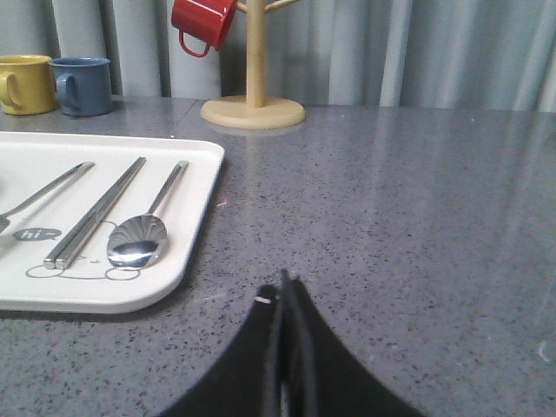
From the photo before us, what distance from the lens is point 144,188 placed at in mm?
375

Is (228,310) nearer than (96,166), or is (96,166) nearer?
(228,310)

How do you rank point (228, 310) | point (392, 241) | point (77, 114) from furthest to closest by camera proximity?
point (77, 114)
point (392, 241)
point (228, 310)

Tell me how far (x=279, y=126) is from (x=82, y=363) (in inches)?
16.55

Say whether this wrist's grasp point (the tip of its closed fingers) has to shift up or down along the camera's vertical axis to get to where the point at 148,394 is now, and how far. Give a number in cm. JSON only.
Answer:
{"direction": "down", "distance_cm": 5.3}

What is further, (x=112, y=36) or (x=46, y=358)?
(x=112, y=36)

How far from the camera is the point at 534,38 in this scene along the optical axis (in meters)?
0.650

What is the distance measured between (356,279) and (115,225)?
0.581ft

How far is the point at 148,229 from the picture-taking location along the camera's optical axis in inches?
11.32

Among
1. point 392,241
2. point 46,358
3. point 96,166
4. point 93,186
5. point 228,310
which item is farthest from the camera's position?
point 96,166

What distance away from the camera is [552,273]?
28.4 centimetres

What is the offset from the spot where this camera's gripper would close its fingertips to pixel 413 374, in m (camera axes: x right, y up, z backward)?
(0.062, -0.051, -0.087)

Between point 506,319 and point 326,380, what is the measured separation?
21.3 cm

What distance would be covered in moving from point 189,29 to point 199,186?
0.275 m

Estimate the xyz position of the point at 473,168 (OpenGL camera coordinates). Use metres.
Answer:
(0.210, 0.031, -0.455)

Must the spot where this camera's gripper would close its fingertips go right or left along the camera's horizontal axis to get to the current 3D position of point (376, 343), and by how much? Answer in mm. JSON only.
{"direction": "right", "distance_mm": 49}

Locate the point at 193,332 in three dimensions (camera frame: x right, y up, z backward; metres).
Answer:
(-0.042, -0.069, -0.222)

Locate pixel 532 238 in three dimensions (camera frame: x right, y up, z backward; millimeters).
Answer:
(194, -30, -325)

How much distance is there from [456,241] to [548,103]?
1.694 ft

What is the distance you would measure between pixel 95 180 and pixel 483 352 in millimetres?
329

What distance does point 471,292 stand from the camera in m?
0.262

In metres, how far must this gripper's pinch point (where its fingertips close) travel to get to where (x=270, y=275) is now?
0.152

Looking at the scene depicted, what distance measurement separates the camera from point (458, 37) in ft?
2.146

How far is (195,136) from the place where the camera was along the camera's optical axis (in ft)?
1.709

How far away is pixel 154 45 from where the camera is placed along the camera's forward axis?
2.216 feet

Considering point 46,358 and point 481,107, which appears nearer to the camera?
point 46,358

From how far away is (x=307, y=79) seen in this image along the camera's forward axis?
0.702 m
